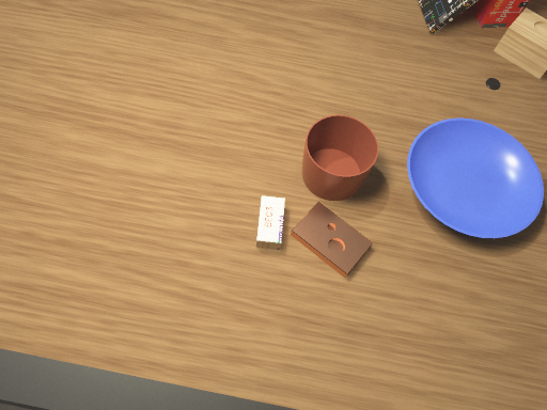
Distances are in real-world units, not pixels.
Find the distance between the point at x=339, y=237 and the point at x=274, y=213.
7.1 centimeters
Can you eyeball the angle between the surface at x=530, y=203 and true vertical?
42 deg
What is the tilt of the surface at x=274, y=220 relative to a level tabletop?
0 deg
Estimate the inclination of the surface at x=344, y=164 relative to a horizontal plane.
0 deg
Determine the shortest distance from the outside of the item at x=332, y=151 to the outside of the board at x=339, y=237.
0.9 centimeters
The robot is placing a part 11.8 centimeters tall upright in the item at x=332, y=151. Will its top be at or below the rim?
No
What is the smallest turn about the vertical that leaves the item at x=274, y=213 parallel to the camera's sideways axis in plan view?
85 deg
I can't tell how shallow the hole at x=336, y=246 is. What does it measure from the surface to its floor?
0.6 centimeters
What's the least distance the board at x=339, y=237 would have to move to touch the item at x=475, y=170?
6.5 centimeters
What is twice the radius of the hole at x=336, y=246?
1.7 centimeters
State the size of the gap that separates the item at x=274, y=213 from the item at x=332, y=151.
3.3 centimeters
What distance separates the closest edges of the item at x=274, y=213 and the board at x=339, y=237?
1.0 centimeters
